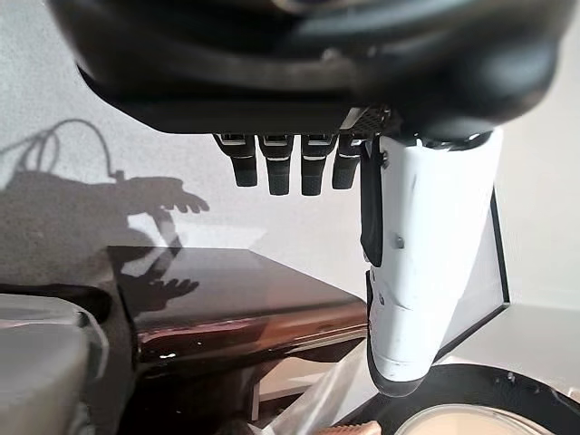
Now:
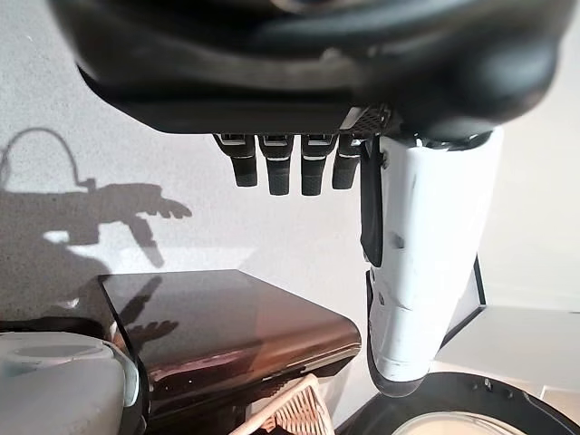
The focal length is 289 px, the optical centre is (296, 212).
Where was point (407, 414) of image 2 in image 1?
[420, 404]
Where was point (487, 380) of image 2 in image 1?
[510, 374]
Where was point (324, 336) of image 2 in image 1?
[332, 313]
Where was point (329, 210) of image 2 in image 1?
[345, 194]
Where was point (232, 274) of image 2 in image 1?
[242, 254]
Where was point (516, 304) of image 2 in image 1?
[543, 303]
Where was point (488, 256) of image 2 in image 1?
[515, 251]
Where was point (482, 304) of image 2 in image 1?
[506, 302]
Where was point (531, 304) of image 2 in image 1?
[560, 304]
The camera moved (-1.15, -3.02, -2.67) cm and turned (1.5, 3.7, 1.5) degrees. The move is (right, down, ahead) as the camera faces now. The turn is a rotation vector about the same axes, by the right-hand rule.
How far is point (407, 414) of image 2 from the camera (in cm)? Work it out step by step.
Same point in image 1: (420, 404)
Lens distortion: small
With the camera's turn undone = (420, 404) rotated by (-1.5, -3.7, -1.5) degrees = (405, 407)
Disparity in y = 407 - 414 = -7 px, too small to triangulate
Estimated depth ~ 51.6 cm
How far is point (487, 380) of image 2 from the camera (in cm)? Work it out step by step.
Same point in image 1: (510, 374)
Lens distortion: small
With the camera's turn undone = (510, 374) rotated by (-1.5, -3.7, -1.5) degrees = (489, 371)
Disparity in y = 371 - 380 = -9 px, too small to triangulate
Estimated depth ~ 49.5 cm
